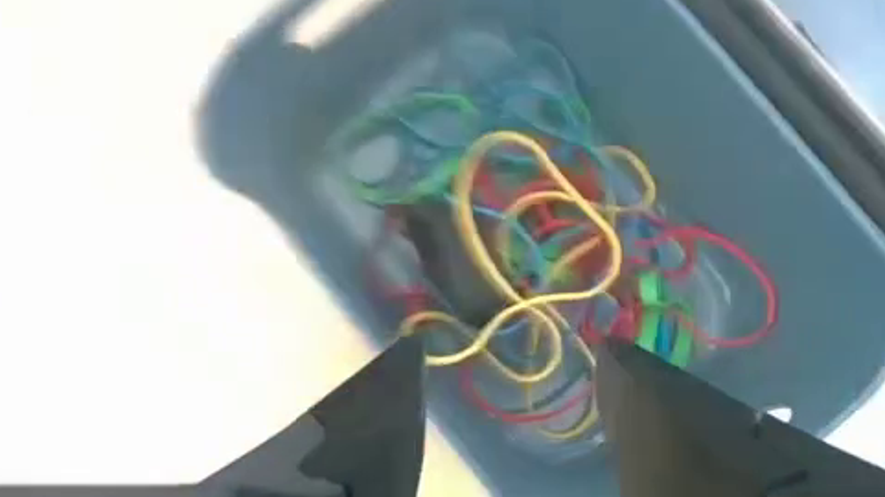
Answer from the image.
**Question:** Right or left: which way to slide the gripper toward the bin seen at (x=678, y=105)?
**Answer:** The bin seen at (x=678, y=105)? right.

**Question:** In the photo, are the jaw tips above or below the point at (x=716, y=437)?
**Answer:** The jaw tips appear above the point at (x=716, y=437) in the photo.

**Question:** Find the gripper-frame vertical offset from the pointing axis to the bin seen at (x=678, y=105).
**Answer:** Shift 1.4 inches up.

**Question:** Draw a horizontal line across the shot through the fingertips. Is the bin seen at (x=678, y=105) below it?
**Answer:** No.

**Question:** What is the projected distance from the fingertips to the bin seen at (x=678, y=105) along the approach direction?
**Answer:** Approx. 4.8 inches.

